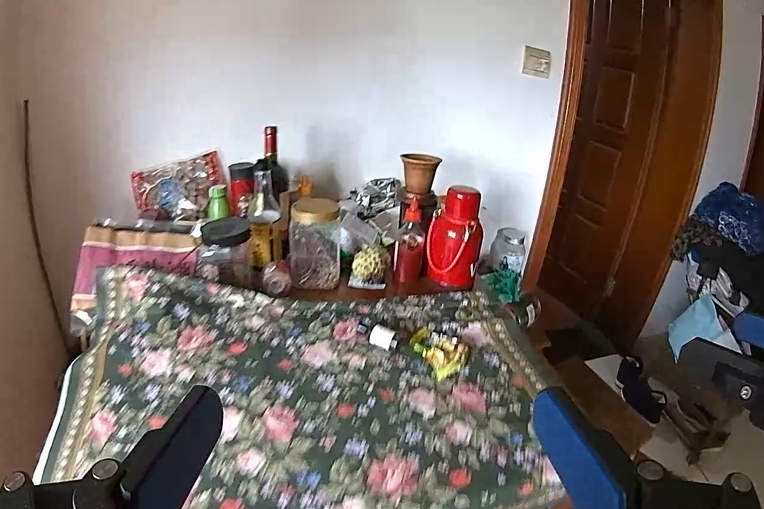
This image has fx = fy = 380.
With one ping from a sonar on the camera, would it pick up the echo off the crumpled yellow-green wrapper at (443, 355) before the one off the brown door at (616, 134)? yes
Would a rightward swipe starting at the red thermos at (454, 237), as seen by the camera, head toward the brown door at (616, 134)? yes
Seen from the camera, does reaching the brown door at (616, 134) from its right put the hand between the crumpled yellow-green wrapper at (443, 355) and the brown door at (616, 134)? no
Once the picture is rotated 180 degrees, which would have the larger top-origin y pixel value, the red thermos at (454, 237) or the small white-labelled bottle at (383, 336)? the red thermos
